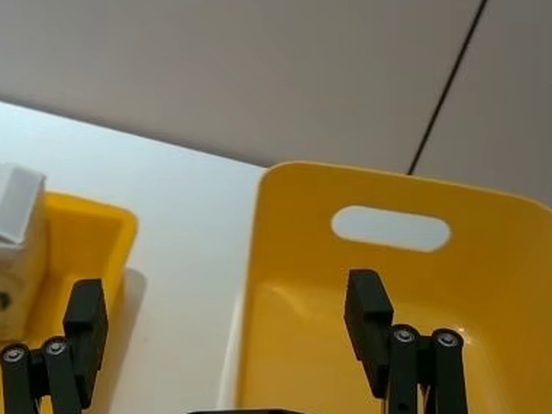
**Question:** What depth does the camera see the point at x=116, y=246 at?
**Answer:** 35.2 cm.

**Question:** What depth does the camera see the point at x=507, y=233 at?
**Answer:** 40.8 cm.

**Question:** What depth does the camera see the point at x=546, y=29 at?
**Answer:** 45.2 cm.

**Question:** What depth does the camera see the point at x=235, y=293 at?
**Answer:** 43.7 cm.

**Question:** What depth does the camera see the point at x=180, y=0 at?
**Answer:** 47.0 cm.

**Question:** What depth does the camera see the point at x=128, y=288 at?
**Answer:** 41.8 cm.

**Question:** What is the direct line distance between the point at x=128, y=288 and the point at x=235, y=293?
**Answer:** 8.2 cm.

**Question:** Can you measure the point at x=116, y=246 to the point at x=180, y=0?
**Answer:** 23.2 cm.

